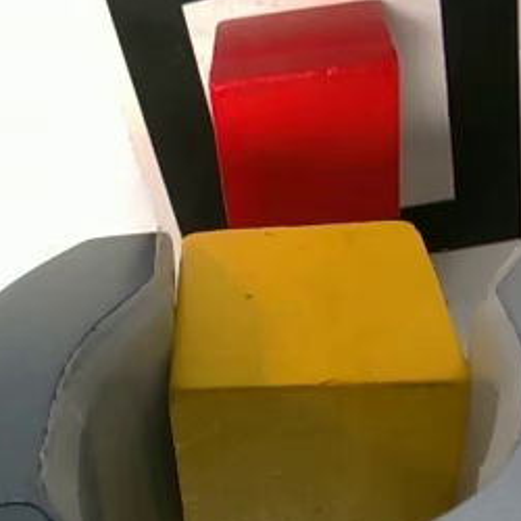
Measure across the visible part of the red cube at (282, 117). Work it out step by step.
Real size ≈ 4.0 cm
Opposite edges: (214, 124), (401, 107)
Size in pixels = √((401 − 214)² + (124 − 107)²) = 188 px
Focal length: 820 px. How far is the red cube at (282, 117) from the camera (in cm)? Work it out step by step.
Depth = focal length × real size / size in pixels = 820 × 4.0 / 188 = 17.4 cm
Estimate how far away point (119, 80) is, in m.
0.216
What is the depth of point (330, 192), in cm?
18.6
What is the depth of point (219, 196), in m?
0.236
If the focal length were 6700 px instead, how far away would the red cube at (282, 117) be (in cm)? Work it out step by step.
Depth = focal length × real size / size in pixels = 6700 × 4.0 / 188 = 142.6 cm
